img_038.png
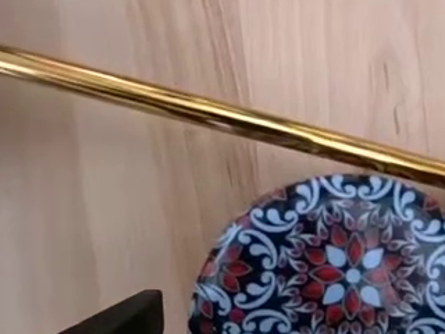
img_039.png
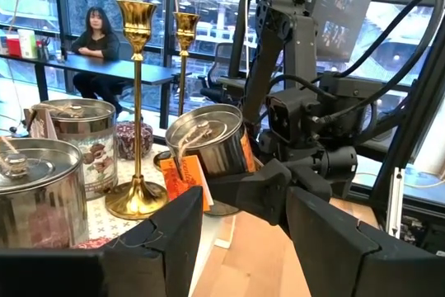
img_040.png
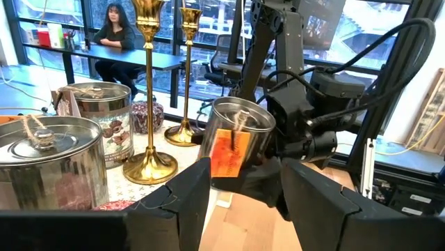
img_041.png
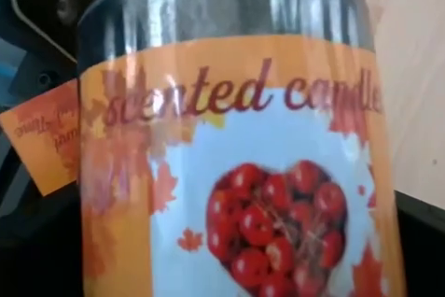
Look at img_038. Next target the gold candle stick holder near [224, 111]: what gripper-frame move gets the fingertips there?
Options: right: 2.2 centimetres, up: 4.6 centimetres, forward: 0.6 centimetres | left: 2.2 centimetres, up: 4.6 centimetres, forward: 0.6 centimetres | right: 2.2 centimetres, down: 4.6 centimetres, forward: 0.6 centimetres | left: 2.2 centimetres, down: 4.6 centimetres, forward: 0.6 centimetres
left: 2.2 centimetres, up: 4.6 centimetres, forward: 0.6 centimetres

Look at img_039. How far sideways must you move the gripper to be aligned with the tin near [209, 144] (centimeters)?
left: 1.9 centimetres

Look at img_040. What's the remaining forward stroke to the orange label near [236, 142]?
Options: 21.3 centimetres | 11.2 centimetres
11.2 centimetres

